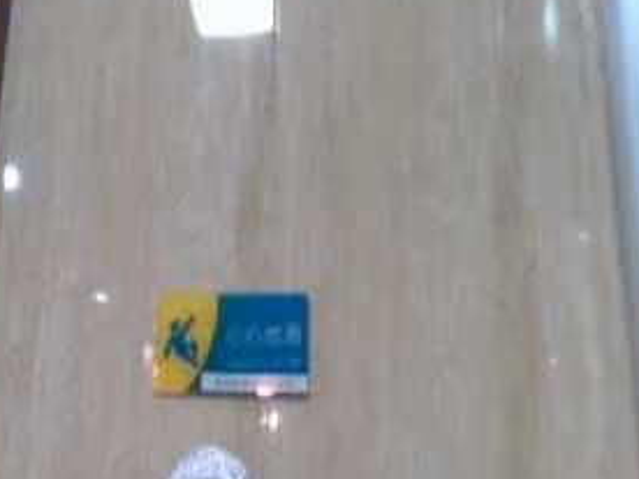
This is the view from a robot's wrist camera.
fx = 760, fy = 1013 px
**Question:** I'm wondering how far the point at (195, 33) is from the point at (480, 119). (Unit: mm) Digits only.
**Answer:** 244

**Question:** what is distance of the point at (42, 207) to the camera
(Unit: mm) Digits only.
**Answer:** 629

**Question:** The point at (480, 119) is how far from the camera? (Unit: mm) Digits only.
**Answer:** 627

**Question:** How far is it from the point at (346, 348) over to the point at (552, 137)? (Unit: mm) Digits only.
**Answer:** 201

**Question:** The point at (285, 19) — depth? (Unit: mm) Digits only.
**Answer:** 656

